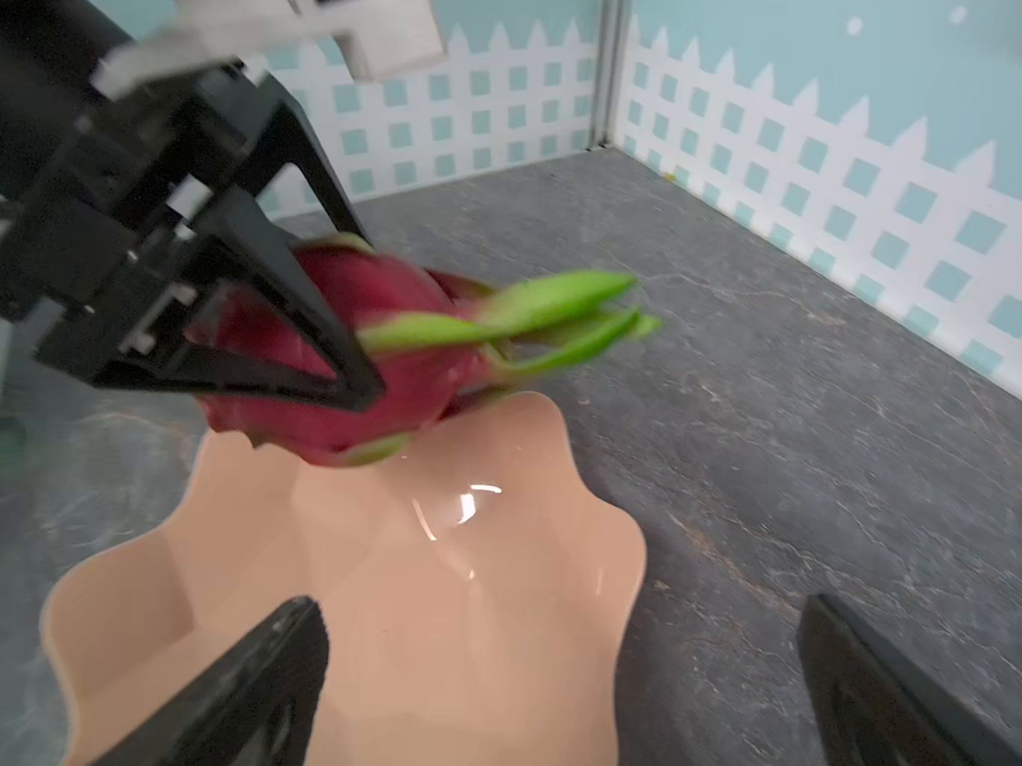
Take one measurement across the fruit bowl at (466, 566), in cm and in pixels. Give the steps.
Real size: about 24.8 cm
Edge pixels: (46, 603), (632, 603)
Size in pixels = 632 - 46 = 586 px
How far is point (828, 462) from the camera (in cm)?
37.4
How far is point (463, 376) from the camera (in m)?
0.20
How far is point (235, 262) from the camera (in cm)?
14.0
